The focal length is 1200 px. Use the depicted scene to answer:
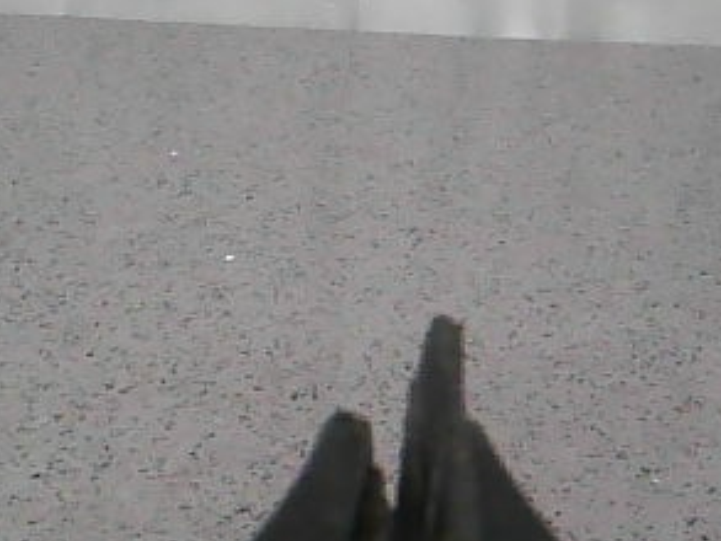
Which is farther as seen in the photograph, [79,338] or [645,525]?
[79,338]

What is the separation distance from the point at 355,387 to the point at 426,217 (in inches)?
5.23

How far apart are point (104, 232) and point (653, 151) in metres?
0.28

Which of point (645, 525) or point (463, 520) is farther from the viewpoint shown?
point (645, 525)

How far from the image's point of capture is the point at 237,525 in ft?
1.23

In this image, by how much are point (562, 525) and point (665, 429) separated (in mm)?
64

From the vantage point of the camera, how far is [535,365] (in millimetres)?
450

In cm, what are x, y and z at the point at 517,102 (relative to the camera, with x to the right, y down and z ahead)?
(8.8, -9.4, 66.6)

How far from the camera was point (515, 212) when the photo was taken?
553 millimetres

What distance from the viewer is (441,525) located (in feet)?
0.32

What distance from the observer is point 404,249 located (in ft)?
1.72

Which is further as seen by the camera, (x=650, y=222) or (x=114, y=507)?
(x=650, y=222)

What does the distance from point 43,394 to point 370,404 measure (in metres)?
0.12

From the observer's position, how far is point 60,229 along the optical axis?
0.53m

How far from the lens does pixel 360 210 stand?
0.55m

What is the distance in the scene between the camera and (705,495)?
0.39 metres

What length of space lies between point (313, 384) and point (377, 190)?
156mm

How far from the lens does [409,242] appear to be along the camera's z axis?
1.731 ft

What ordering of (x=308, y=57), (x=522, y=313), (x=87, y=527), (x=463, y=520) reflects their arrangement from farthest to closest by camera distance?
(x=308, y=57) > (x=522, y=313) > (x=87, y=527) > (x=463, y=520)

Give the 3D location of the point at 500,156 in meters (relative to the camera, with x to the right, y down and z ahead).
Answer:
(0.071, -0.058, 0.604)

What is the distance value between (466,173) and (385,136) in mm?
56

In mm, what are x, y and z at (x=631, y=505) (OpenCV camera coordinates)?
(86, 75, 385)

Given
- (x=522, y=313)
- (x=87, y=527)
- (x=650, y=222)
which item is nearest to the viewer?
(x=87, y=527)
